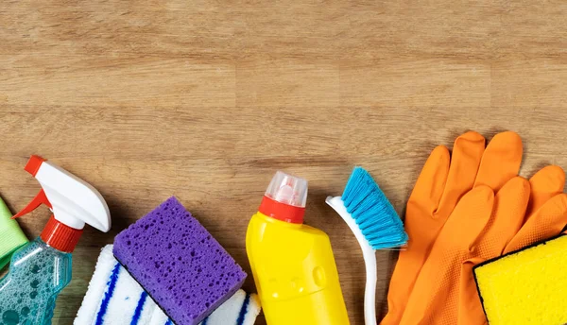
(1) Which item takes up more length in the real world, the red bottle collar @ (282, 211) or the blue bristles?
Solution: the blue bristles
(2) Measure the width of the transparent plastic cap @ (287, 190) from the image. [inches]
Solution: ~1.4 inches
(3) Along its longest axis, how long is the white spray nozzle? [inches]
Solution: ~3.6 inches
